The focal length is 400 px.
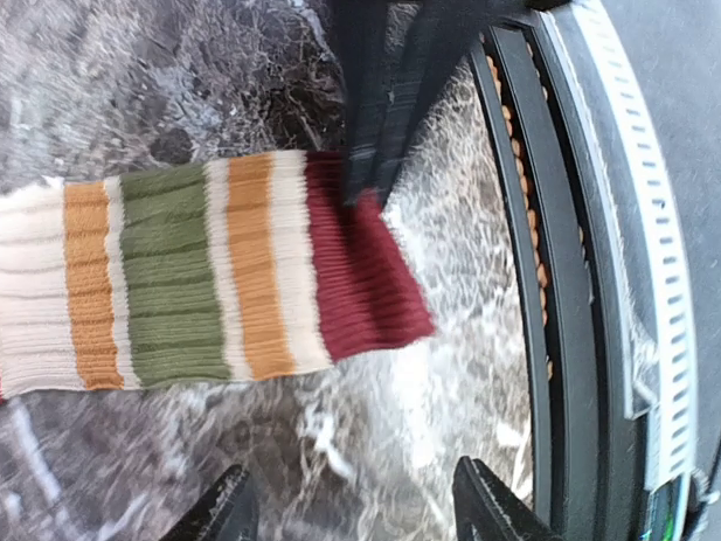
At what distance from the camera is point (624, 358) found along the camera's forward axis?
0.531 feet

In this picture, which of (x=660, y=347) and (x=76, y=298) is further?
(x=660, y=347)

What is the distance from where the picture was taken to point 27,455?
104mm

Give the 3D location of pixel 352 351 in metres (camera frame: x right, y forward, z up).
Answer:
(-0.003, 0.127, -0.026)

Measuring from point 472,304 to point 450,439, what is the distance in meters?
0.05

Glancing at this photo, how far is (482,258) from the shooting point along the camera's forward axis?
15.2 cm

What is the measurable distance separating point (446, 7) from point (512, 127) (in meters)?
0.11

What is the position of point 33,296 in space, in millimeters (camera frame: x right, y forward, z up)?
(-120, 113, -10)

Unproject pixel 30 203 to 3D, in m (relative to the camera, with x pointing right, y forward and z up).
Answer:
(-0.126, 0.116, 0.026)

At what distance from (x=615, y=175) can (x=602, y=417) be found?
0.391ft

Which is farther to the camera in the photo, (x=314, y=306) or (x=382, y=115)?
(x=314, y=306)

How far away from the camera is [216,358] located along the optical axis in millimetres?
122

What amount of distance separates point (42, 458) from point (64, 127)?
0.13 meters

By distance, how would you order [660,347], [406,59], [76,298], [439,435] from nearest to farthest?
[406,59]
[76,298]
[439,435]
[660,347]

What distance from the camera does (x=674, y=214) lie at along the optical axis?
7.15 inches

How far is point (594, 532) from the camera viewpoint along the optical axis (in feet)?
0.50

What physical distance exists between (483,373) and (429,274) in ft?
0.14

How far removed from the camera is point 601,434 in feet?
0.52

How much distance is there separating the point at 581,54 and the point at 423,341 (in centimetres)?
18.4

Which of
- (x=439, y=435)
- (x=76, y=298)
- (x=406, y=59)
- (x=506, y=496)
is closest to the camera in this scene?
(x=506, y=496)

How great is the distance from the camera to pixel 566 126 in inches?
6.81

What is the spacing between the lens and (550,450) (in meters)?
0.15

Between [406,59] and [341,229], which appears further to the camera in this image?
[341,229]
